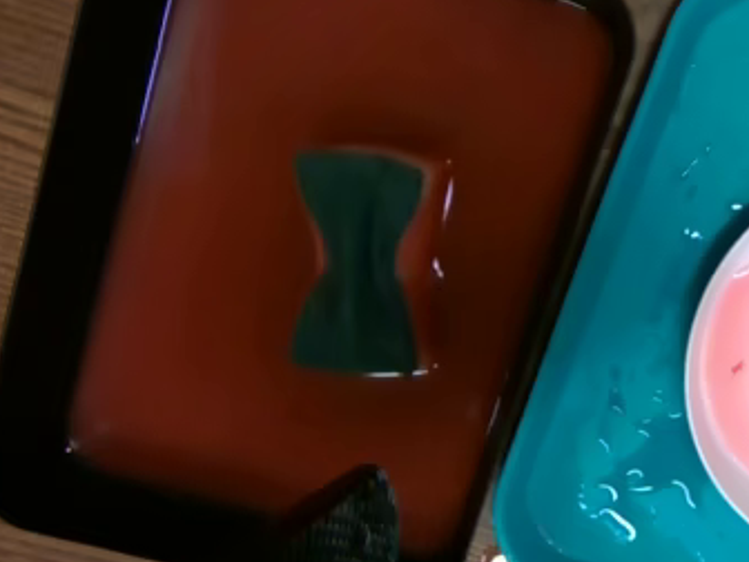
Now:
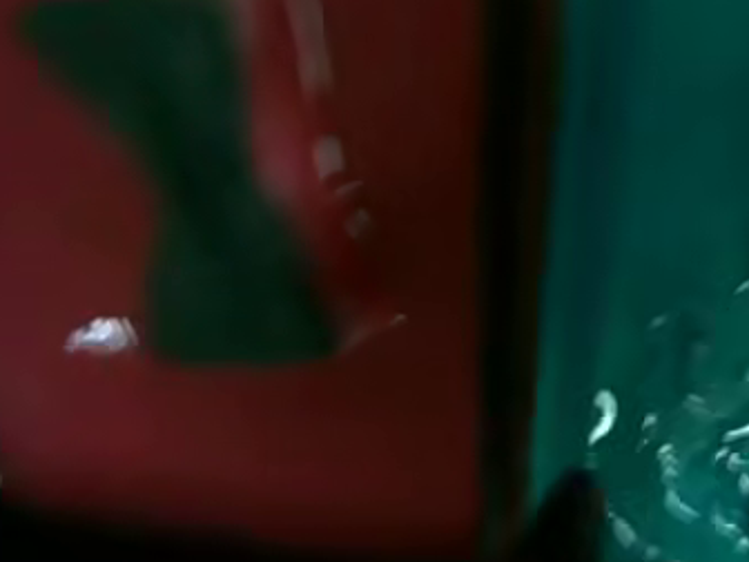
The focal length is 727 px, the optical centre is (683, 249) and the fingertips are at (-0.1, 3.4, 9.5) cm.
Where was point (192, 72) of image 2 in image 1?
[398, 203]
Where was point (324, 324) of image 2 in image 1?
[413, 359]
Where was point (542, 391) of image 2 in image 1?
[524, 422]
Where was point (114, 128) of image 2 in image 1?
[329, 224]
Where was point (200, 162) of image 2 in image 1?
[375, 255]
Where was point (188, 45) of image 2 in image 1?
[400, 189]
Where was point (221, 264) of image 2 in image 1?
[363, 313]
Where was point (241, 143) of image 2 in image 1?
[402, 250]
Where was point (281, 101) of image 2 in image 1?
[426, 231]
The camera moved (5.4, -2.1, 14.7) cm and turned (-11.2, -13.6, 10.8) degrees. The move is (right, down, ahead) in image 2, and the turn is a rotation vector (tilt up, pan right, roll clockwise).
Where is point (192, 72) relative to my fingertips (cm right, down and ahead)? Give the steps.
Same point in image 1: (398, 203)
Lens distortion: small
With the camera's turn undone = (398, 203) rotated by (11.2, 13.6, -10.8) degrees = (562, 102)
Shift in x = 562 - 192 = 370 px
Pixels from centre = 562 - 683 = -121 px
Depth = (focal length × move right - pixels from centre × move ahead) / shift = (727 × 5.4 - (-121) × 14.7) / 370 = (3925.8 - (-1778.7)) / 370 = 5704.5 / 370 = 15.4 cm
Right of the camera = (x - centre x) × depth / focal length = (192 - 683) × 15.4 / 727 = -10.4 cm
Down from the camera = (y - centre y) × depth / focal length = (72 - 249) × 15.4 / 727 = -3.7 cm
From the fingertips = (right, down, depth) - fingertips = (-10.4, -3.7, 15.4) - (-0.1, 3.4, 9.5) = (-10.3, -7.1, 5.9) cm
Between the fingers? no
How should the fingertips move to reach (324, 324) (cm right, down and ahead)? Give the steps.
Same point in image 1: (413, 359)
Lens distortion: small
With the camera's turn undone = (413, 359) rotated by (11.2, 13.6, -10.8) degrees = (609, 244)
Shift in x = 609 - 324 = 285 px
Pixels from centre = 609 - 683 = -74 px
Depth = (focal length × move right - pixels from centre × move ahead) / shift = (727 × 5.4 - (-74) × 14.7) / 285 = (3925.8 - (-1087.8)) / 285 = 5013.6 / 285 = 17.6 cm
Right of the camera = (x - centre x) × depth / focal length = (324 - 683) × 17.6 / 727 = -8.7 cm
Down from the camera = (y - centre y) × depth / focal length = (324 - 249) × 17.6 / 727 = 1.8 cm
From the fingertips = (right, down, depth) - fingertips = (-8.7, 1.8, 17.6) - (-0.1, 3.4, 9.5) = (-8.6, -1.6, 8.1) cm
Between the fingers? no
